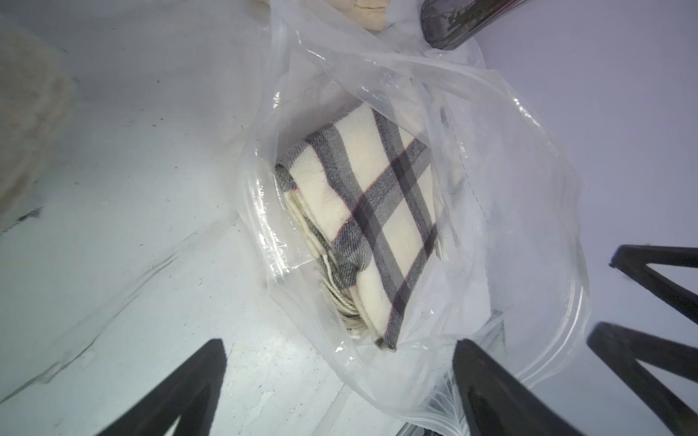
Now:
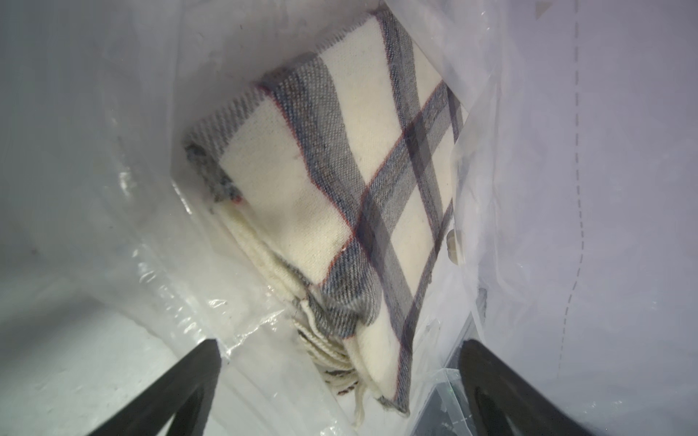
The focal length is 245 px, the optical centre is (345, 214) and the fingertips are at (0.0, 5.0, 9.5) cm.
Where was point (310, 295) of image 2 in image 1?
[328, 255]
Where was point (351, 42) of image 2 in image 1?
[352, 116]
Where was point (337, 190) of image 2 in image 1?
[343, 191]
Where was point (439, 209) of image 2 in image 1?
[427, 219]
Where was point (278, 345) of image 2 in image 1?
[310, 285]
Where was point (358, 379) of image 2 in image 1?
[362, 323]
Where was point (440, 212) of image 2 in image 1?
[428, 221]
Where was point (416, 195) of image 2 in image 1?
[403, 205]
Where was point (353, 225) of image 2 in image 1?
[352, 210]
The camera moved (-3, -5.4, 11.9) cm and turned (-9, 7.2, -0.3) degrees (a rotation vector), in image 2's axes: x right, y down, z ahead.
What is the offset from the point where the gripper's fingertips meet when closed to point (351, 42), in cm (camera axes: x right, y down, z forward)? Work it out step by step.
In image 1: (352, 116)
Lens distortion: small
Corrected for the turn = (352, 116) rotated by (9, -7.2, 0.3) degrees = (321, 67)
Parallax in x = 321 - 351 = -30 px
Pixels from centre = 321 - 345 = -24 px
Depth = (focal length * move right - pixels from centre * move ahead) / parallax = (245 * (-3) - (-24) * 11.9) / (-30) = (-735 - (-285.6)) / (-30) = -449.4 / (-30) = 15.0 cm
Right of the camera ~ 0.4 cm
Down from the camera ~ -9.9 cm
From the fingertips = (right, down, depth) - fingertips = (0.4, -9.9, 15.0) - (0.0, 5.0, 9.5) = (0.4, -14.9, 5.5) cm
Between the fingers? no
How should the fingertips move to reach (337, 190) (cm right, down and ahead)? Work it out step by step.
In image 1: (343, 191)
Lens distortion: small
Corrected for the turn = (343, 191) rotated by (9, -7.2, 0.3) degrees = (312, 151)
Parallax in y = 151 - 190 = -39 px
Pixels from centre = 151 - 214 = -63 px
Depth = (focal length * move down - pixels from centre * move ahead) / parallax = (245 * (-5.4) - (-63) * 11.9) / (-39) = (-1323 - (-749.7)) / (-39) = -573.3 / (-39) = 14.7 cm
Right of the camera = (x - centre x) * depth / focal length = (337 - 345) * 14.7 / 245 = -0.5 cm
Down from the camera = (y - centre y) * depth / focal length = (190 - 214) * 14.7 / 245 = -1.4 cm
From the fingertips = (right, down, depth) - fingertips = (-0.5, -1.4, 14.7) - (0.0, 5.0, 9.5) = (-0.5, -6.4, 5.2) cm
Between the fingers? no
